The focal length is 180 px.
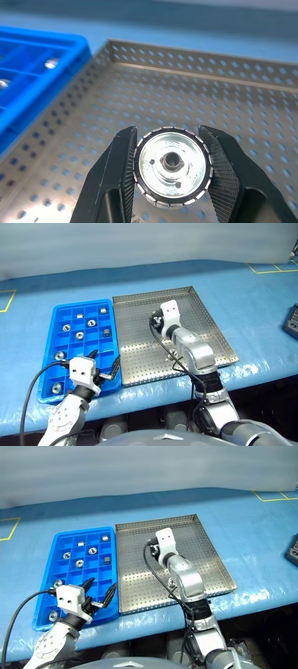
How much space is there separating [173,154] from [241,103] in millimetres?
205

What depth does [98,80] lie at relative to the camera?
292 millimetres

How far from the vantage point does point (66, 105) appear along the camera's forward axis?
0.788 feet

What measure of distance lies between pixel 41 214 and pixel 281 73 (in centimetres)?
32.3

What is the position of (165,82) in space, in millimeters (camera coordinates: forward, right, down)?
(284, 30, -43)

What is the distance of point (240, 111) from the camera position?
0.786 feet

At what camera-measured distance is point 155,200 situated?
0.249ft

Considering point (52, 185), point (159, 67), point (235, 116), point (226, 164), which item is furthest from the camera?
point (159, 67)

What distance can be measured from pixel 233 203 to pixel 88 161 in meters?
0.175

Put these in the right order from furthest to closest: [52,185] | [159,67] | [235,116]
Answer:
[159,67] → [235,116] → [52,185]

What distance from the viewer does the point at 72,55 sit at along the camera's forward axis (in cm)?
24.5

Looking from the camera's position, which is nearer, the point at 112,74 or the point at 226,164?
the point at 226,164

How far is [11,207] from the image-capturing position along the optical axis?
0.179 metres

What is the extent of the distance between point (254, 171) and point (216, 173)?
0.018m

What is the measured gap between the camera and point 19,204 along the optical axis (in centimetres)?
18.1

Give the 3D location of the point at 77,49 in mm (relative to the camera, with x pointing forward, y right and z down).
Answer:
(251, -93, -83)

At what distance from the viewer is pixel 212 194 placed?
0.274ft

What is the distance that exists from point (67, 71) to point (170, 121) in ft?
0.498

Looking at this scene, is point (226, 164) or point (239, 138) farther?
point (239, 138)

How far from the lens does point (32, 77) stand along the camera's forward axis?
25.1 centimetres

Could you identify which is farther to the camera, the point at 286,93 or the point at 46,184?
the point at 286,93

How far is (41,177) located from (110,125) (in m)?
0.095

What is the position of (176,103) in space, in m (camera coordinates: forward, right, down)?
(0.258, 0.044, -0.011)
